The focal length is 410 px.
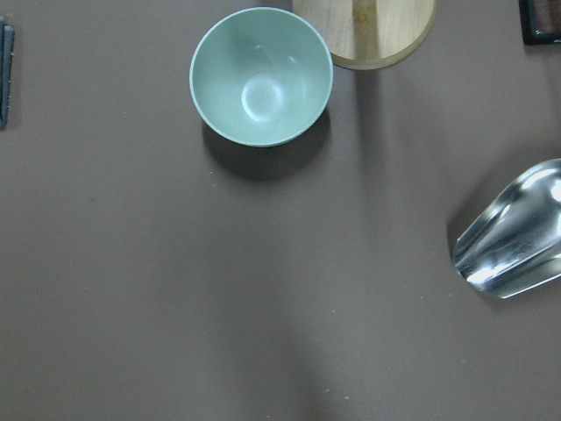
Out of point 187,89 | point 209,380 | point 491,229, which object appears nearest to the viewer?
point 491,229

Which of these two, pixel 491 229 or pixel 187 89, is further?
pixel 187 89

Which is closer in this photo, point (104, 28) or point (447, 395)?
point (447, 395)

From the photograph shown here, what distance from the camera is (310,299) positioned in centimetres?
40.6

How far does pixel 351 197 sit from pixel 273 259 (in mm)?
101

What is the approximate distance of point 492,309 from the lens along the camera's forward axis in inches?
15.41

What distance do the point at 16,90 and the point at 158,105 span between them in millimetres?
168

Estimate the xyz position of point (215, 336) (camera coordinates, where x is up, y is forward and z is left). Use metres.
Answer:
(-0.129, 0.410, 0.067)

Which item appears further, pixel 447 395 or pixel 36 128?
pixel 36 128

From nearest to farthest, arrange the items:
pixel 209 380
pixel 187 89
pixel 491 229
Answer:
1. pixel 491 229
2. pixel 209 380
3. pixel 187 89

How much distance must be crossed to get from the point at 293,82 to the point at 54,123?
0.876 ft

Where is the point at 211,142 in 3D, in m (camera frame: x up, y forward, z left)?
(0.071, 0.432, 0.074)

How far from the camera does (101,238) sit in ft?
1.411

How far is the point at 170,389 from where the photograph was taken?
16.06 inches

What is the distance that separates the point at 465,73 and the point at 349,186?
0.168 meters

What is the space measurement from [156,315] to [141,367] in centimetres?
5.4

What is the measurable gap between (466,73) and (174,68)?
309 millimetres

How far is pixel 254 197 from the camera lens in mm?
422

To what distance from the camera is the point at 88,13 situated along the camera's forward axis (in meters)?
0.459

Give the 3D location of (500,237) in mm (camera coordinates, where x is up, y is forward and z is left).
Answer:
(-26, 377, -203)

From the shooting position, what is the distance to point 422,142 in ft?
1.358

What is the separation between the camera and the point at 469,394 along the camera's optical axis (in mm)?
385

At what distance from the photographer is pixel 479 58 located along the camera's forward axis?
1.374 ft
